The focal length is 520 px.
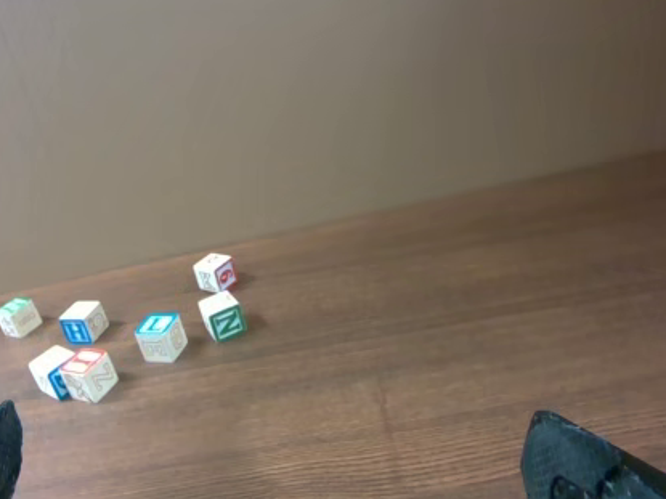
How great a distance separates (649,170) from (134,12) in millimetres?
589

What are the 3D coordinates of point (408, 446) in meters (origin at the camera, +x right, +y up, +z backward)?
(0.044, -0.119, -0.322)

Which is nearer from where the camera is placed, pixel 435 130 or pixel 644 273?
pixel 644 273

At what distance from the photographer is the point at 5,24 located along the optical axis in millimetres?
500

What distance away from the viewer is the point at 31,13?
500 mm

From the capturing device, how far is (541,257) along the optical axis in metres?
0.492

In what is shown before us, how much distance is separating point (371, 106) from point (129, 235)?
328mm

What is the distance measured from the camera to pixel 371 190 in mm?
641

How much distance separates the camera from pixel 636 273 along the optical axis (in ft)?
1.476

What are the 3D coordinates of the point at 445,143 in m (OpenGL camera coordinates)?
(0.130, 0.125, -0.629)

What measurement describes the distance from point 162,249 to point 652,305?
0.500 meters

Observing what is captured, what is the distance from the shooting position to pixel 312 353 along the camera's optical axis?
0.416m

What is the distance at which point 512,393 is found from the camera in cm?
35.0

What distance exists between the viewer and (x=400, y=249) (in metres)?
0.550

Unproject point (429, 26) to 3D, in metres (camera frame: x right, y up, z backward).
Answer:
(0.102, 0.240, -0.570)

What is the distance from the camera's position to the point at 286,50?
556 millimetres

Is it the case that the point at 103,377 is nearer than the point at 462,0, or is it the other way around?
the point at 103,377

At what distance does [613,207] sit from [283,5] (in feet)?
1.297

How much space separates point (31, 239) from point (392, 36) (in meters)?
0.486

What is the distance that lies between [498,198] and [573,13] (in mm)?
210

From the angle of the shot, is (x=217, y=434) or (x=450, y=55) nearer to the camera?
(x=217, y=434)

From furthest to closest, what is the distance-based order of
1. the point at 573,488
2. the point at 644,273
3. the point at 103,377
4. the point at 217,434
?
the point at 644,273, the point at 103,377, the point at 217,434, the point at 573,488

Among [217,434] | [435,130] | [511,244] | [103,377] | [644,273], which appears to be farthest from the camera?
[435,130]
